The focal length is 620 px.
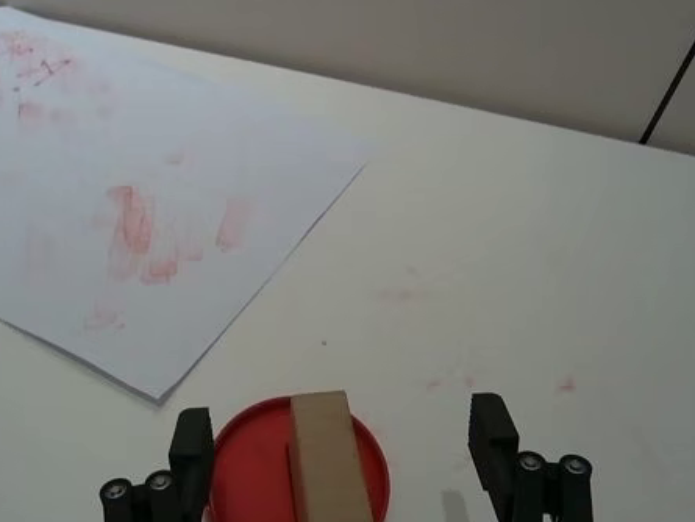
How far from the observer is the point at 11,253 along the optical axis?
0.924ft

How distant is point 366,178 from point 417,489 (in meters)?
0.178

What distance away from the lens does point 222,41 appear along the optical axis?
428mm

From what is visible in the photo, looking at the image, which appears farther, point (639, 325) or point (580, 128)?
point (580, 128)

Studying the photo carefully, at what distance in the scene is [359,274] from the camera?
30.6 centimetres

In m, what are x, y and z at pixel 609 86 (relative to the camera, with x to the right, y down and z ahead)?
(0.180, -0.120, 0.425)

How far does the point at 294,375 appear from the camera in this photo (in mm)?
266

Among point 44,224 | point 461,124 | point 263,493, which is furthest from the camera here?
point 461,124

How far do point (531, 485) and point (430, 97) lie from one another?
33.7 centimetres

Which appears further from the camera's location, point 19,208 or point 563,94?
point 563,94

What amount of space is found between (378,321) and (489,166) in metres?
0.143

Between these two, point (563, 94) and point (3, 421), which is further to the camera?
point (563, 94)

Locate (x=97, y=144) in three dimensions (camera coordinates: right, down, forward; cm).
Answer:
(-13.9, -6.5, 33.7)

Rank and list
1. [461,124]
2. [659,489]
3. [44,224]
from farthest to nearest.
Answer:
[461,124] > [44,224] > [659,489]

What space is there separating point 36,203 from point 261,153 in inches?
4.84

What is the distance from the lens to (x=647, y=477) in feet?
0.852

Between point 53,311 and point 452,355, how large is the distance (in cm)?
18.0

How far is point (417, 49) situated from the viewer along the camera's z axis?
1.375ft

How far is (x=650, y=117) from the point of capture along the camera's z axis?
0.436m

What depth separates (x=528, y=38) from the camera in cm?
40.9

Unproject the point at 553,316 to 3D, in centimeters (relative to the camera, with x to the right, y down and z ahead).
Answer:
(10.2, 2.7, 30.7)

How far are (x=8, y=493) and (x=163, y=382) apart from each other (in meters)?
0.068

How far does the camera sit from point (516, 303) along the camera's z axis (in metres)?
0.309
